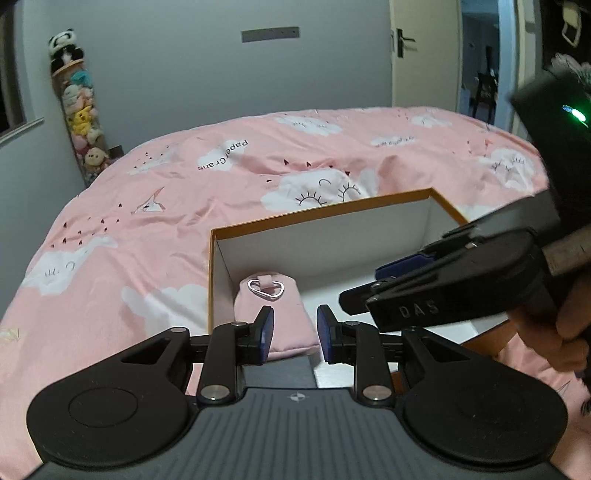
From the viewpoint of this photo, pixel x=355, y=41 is 1675 millimetres away.
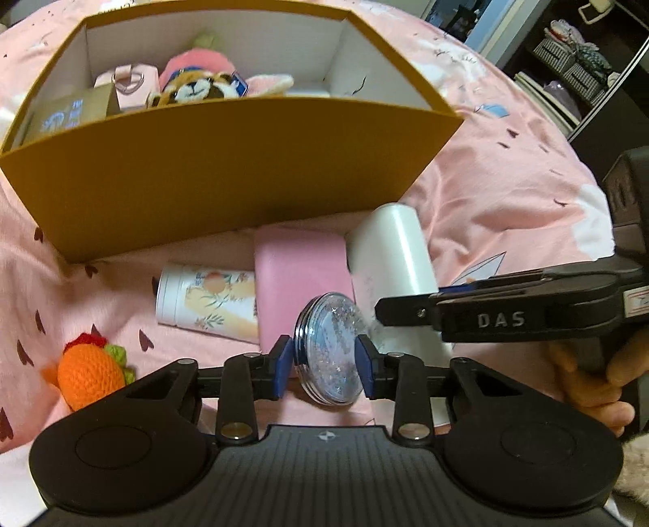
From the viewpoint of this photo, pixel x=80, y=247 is 155 millimetres away.
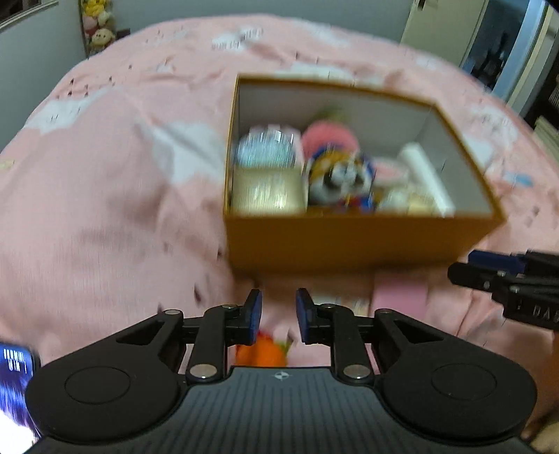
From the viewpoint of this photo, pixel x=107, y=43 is 1223 millimetres away.
